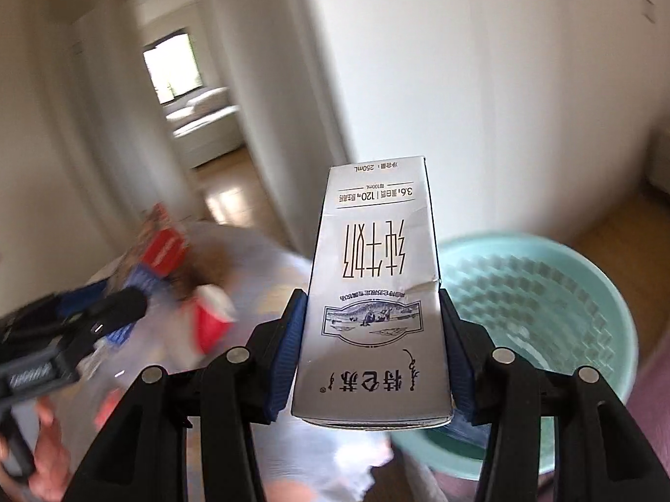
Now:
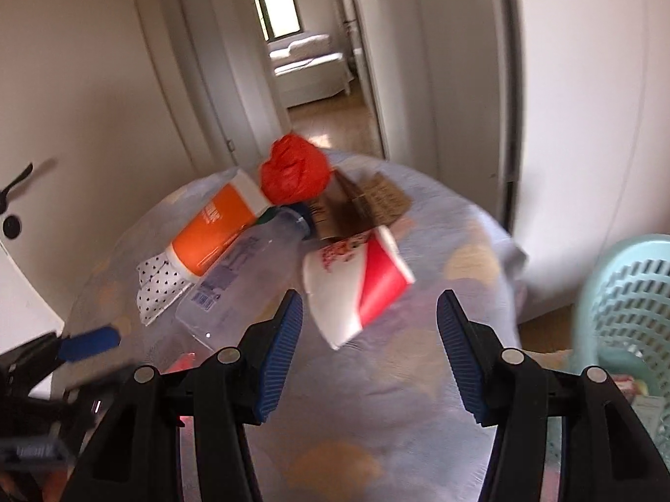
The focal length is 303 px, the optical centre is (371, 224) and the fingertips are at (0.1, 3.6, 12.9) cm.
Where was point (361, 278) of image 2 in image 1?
[197, 326]
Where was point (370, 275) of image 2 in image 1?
[201, 323]
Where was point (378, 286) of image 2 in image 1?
[206, 330]
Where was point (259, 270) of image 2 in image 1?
[151, 326]
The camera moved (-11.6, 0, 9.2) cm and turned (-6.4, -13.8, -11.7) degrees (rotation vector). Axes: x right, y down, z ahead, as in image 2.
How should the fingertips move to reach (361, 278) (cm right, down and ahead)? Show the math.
Same point in image 1: (197, 326)
Lens distortion: too large to triangulate
Estimated depth ≈ 20.3 cm
Right of the camera = (x - centre x) * depth / focal length = (361 - 371) * 20.3 / 303 = -0.7 cm
Down from the camera = (y - centre y) * depth / focal length = (278 - 224) * 20.3 / 303 = 3.6 cm
Offset = (right, down, depth) - fingertips = (-0.7, 3.6, 20.3) - (0.1, 3.6, 12.9) = (-0.8, 0.0, 7.4) cm
Between the fingers? no
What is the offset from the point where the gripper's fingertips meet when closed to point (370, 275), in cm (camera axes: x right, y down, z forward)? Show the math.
Same point in image 1: (201, 323)
Lens distortion: too large to triangulate
Estimated depth ≈ 20.2 cm
Right of the camera = (x - centre x) * depth / focal length = (370 - 371) * 20.2 / 303 = -0.1 cm
Down from the camera = (y - centre y) * depth / focal length = (275 - 224) * 20.2 / 303 = 3.4 cm
Offset = (right, down, depth) - fingertips = (-0.1, 3.4, 20.2) - (0.1, 3.6, 12.9) = (-0.2, -0.2, 7.3) cm
Between the fingers? no
